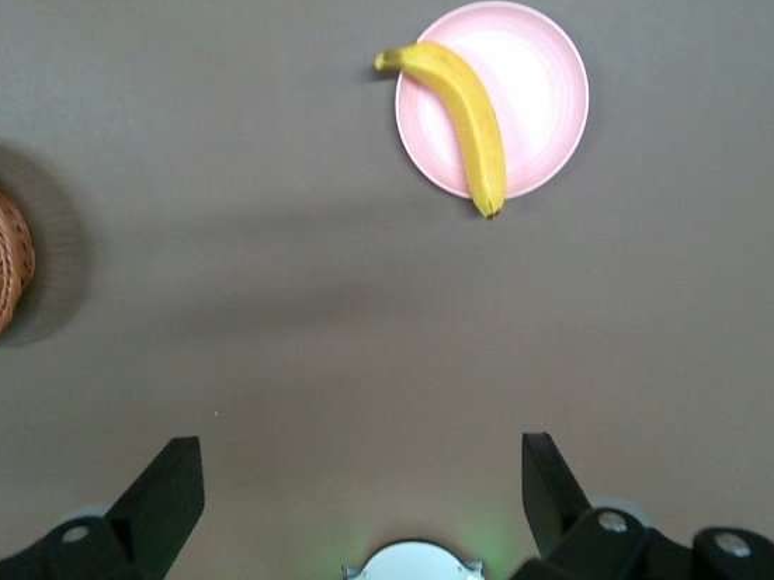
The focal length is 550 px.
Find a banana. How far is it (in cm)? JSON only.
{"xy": [427, 61], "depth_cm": 53.9}
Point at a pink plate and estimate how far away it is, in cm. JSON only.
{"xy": [530, 68], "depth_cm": 56.1}
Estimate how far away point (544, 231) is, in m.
0.610
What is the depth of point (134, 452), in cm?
69.5
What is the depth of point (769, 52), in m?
0.557
